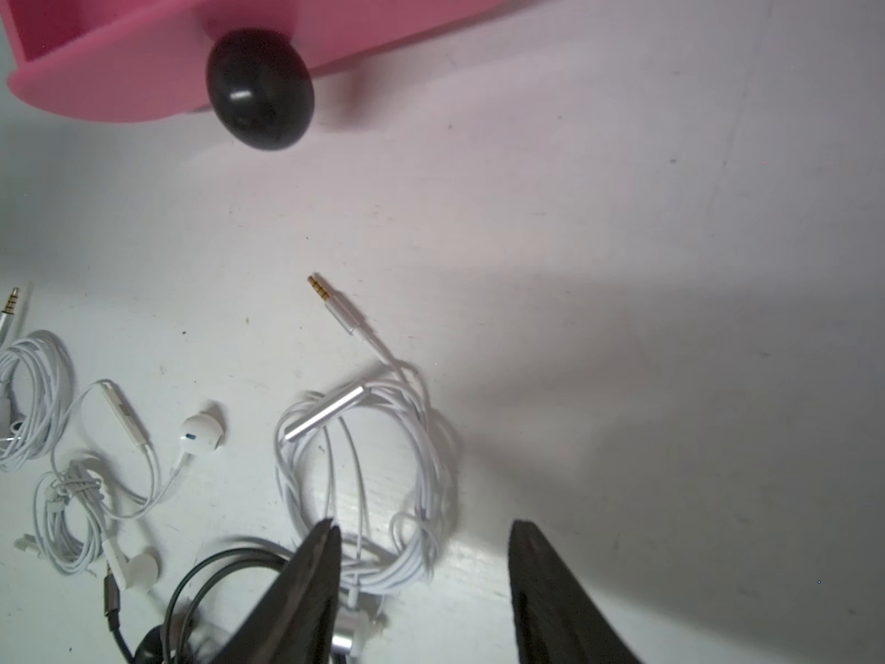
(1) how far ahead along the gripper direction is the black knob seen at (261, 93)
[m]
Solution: 0.063 m or so.
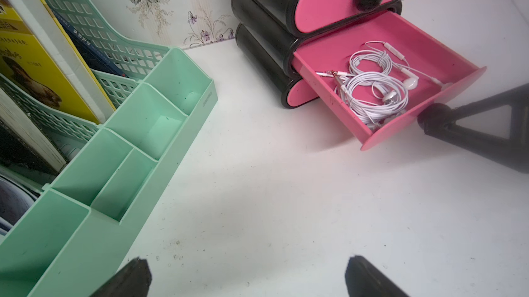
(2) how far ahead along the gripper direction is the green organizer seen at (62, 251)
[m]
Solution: 0.061 m or so.
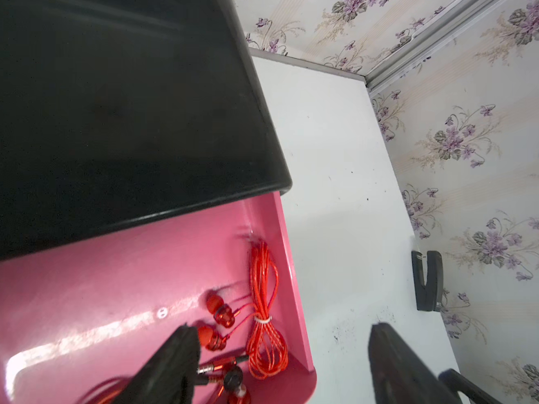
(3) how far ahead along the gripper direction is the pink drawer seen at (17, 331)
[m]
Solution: 0.021 m or so.
